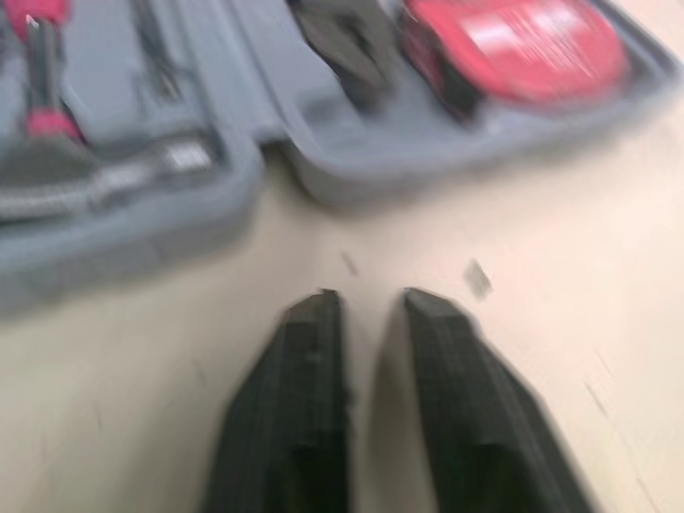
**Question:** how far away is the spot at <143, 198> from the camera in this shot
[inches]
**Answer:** Around 3.5 inches

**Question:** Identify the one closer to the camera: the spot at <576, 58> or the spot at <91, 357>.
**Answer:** The spot at <91, 357>

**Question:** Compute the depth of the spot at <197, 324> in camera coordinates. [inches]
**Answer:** Around 4.0 inches

